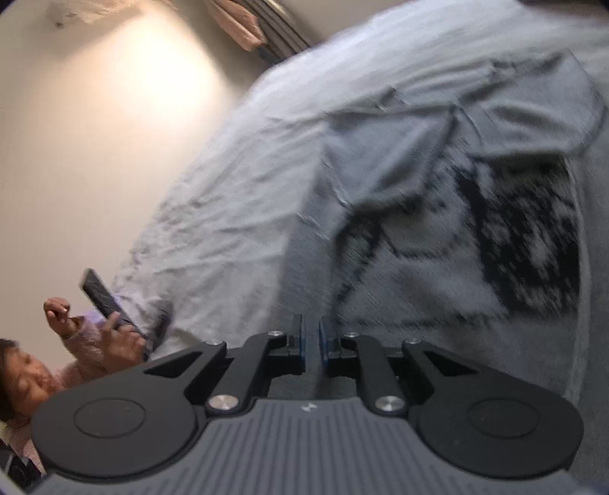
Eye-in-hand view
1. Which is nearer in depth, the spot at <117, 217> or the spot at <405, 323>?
spot at <405, 323>
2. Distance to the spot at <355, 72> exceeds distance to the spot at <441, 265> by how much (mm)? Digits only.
354
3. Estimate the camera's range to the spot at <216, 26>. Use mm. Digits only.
1812
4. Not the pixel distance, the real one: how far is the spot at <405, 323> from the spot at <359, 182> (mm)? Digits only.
149
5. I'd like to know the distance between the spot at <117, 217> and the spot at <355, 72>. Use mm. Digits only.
1486
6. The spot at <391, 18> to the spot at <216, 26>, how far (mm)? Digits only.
1935
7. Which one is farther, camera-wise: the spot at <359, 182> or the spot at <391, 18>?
spot at <391, 18>
